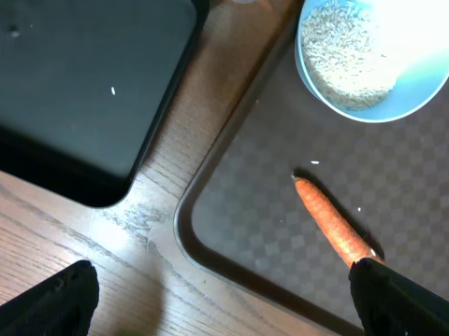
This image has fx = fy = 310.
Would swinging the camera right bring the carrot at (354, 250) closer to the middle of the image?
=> Yes
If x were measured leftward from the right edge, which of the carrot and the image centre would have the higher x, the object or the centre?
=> The centre
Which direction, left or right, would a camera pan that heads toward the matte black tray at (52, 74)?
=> Left
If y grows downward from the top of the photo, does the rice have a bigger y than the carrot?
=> No
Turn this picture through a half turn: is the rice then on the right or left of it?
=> Left
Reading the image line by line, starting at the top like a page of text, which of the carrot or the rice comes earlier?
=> The rice
